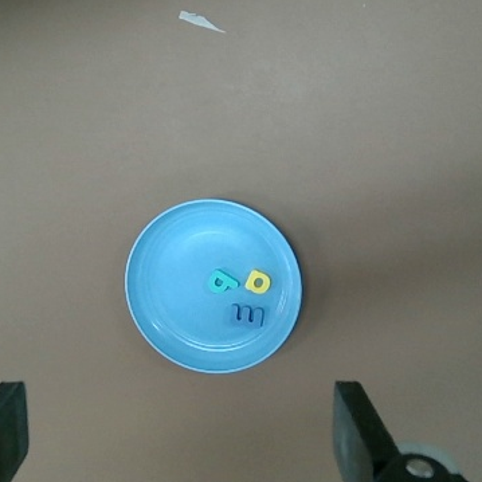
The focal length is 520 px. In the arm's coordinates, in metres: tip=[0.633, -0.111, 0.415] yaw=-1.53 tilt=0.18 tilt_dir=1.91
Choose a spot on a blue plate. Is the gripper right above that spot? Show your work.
Blue plate: pixel (177, 283)
Where the gripper would land: (270, 199)
Gap right in the picture ≈ -0.106 m
Gap up in the picture ≈ -0.098 m
Picture right, in the arm's axes = (cos(yaw), sin(yaw)) = (cos(-1.53), sin(-1.53)) = (0.041, -0.999)
Picture up, in the arm's axes = (-sin(yaw), cos(yaw)) = (0.999, 0.041)
Move = gap right * picture right + gap up * picture up = -0.106 * (0.041, -0.999) + (-0.098) * (0.999, 0.041) = (-0.102, 0.102) m
New position = tip + move = (0.633, -0.111) + (-0.102, 0.102) = (0.531, -0.009) m
Distance to move = sqrt((-0.102)^2 + 0.102^2) = 0.144 m
Lined up (within 0.02 m)? 0.144 >= 0.02, so no
